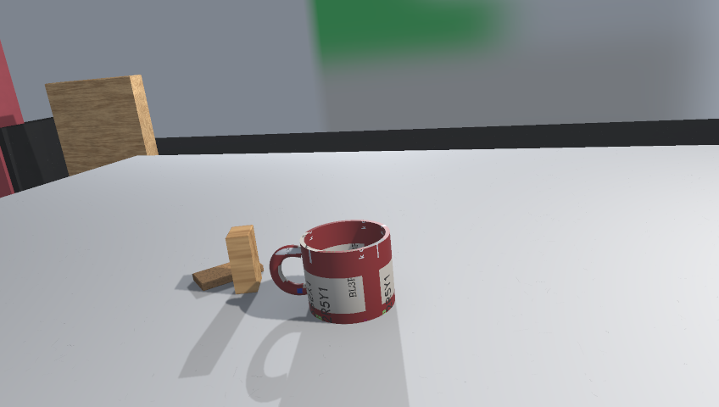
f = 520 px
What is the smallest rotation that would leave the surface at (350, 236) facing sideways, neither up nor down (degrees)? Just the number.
0

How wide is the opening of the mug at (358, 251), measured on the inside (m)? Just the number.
0.07

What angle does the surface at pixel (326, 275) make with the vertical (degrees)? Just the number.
0

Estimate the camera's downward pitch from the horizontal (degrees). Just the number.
17

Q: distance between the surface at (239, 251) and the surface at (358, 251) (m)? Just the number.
0.13

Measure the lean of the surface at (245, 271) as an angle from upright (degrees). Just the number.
0

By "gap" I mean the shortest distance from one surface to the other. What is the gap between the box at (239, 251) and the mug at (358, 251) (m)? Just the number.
0.04

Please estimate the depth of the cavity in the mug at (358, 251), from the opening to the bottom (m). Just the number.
0.06

